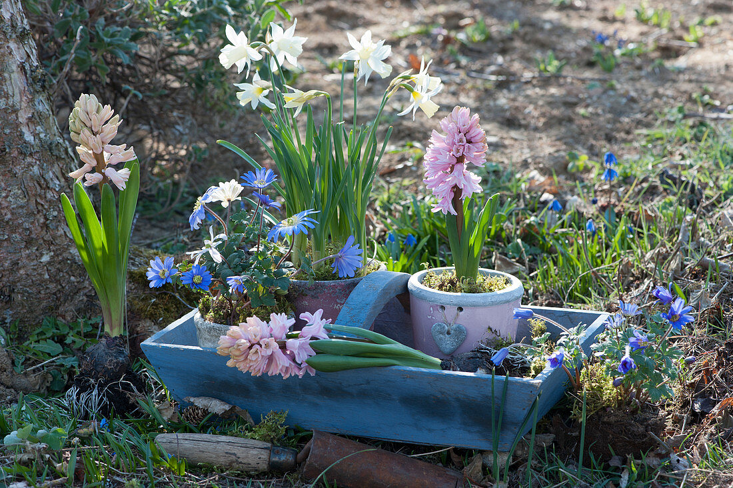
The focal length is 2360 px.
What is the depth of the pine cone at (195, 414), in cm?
261.4
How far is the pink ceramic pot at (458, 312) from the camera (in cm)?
259.4
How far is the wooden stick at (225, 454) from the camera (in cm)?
253.5
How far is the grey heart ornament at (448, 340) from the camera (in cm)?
259.3
